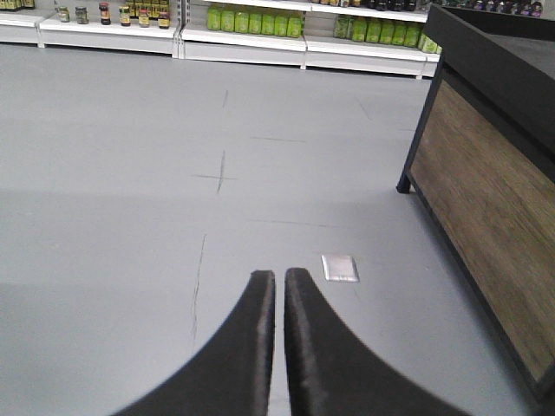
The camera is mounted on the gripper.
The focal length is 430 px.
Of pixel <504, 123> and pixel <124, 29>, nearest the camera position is pixel <504, 123>.
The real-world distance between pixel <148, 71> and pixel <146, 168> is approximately 1.25 m.
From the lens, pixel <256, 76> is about 3.01 m away.
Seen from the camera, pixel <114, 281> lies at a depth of 1.34 m.
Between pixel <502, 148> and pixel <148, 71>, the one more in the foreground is pixel <502, 148>.
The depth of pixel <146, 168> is 1.89 m.
